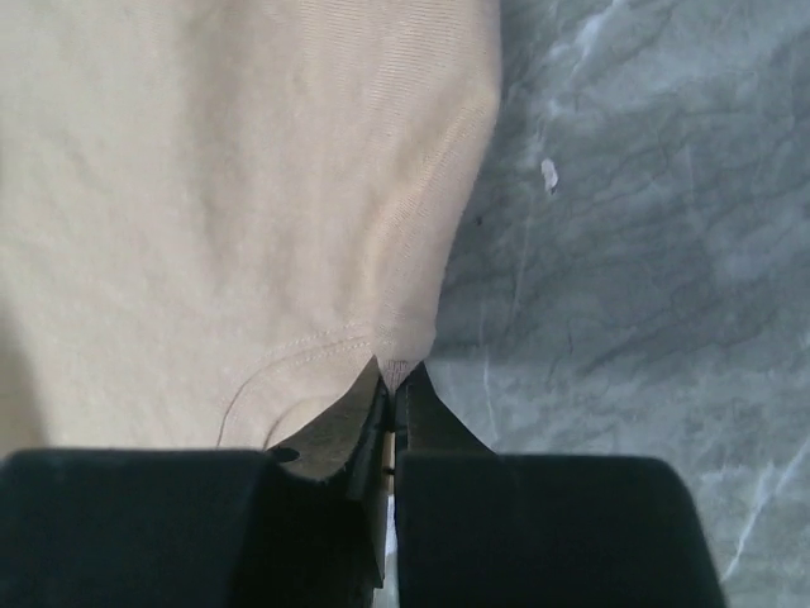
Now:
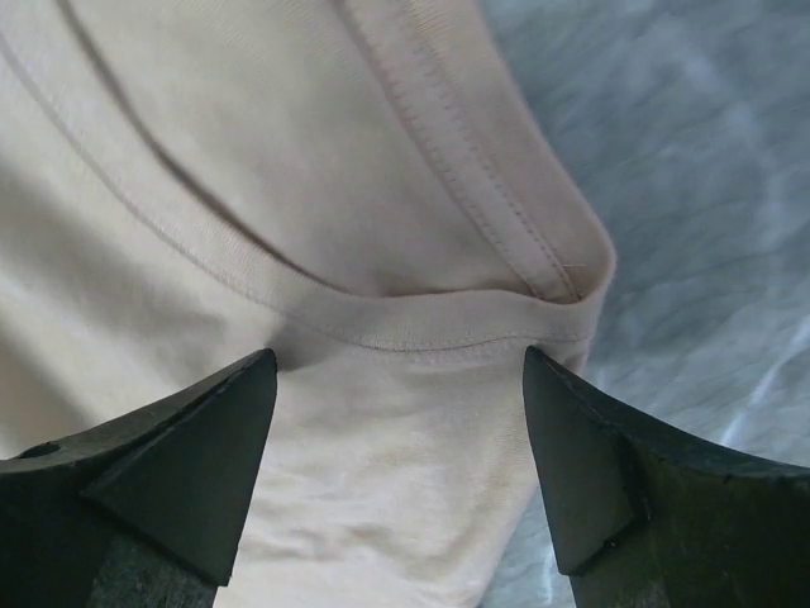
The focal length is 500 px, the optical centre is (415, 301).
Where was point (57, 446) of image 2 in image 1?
on the gripper
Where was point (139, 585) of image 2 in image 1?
on the gripper
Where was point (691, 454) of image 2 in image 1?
on the gripper
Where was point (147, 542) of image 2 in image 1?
on the gripper
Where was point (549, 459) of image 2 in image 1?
on the gripper
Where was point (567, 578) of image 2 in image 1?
on the gripper
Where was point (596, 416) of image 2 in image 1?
on the gripper
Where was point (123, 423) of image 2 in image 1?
on the gripper
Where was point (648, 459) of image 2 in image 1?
on the gripper
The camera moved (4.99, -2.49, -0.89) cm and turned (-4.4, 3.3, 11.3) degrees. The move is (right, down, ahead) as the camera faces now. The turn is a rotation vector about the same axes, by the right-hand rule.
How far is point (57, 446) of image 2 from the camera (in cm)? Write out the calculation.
Match in image 1: it moves with the camera, so can't triangulate
Estimated depth ≈ 7.9 cm
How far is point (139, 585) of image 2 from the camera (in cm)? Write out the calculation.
Match in image 1: it moves with the camera, so can't triangulate
Estimated depth ≈ 7.9 cm
